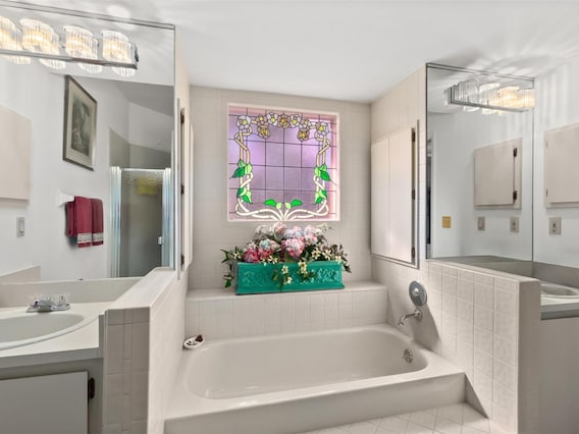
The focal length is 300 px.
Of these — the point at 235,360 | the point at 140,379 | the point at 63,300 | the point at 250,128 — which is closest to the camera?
the point at 140,379

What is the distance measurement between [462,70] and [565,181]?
101 centimetres

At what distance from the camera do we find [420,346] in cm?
205

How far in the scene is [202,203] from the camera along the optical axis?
2.40 metres

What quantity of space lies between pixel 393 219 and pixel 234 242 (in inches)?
50.6

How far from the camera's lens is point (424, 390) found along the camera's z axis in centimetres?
165

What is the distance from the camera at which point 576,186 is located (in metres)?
1.89

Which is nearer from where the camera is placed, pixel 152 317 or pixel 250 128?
pixel 152 317

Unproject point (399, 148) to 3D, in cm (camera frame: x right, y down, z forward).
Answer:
(83, -52, 226)

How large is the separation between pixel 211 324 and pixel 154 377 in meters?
1.00

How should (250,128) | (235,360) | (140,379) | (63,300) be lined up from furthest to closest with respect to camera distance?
(250,128)
(235,360)
(63,300)
(140,379)

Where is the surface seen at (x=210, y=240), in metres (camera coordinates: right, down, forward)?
(-0.63, 0.19, 2.41)

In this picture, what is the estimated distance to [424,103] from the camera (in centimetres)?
203

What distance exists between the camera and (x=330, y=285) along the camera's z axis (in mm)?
2338

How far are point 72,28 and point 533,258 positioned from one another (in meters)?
3.23

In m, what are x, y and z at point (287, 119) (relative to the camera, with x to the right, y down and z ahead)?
(-0.01, -0.85, 2.60)

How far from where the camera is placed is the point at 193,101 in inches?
93.7

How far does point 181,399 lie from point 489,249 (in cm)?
218

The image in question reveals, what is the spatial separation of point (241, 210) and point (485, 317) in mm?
1818

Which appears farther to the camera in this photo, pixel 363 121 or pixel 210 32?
pixel 363 121

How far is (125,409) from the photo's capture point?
41.0 inches

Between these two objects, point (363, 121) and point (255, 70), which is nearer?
point (255, 70)

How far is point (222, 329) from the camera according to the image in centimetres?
215
